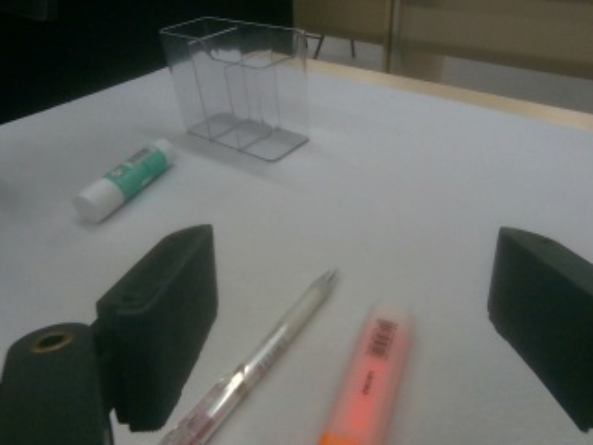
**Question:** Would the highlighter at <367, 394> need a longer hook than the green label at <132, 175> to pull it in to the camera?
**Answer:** no

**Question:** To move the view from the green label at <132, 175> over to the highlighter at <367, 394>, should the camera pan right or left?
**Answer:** right

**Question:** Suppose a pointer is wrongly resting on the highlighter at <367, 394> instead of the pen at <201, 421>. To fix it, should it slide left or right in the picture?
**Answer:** left

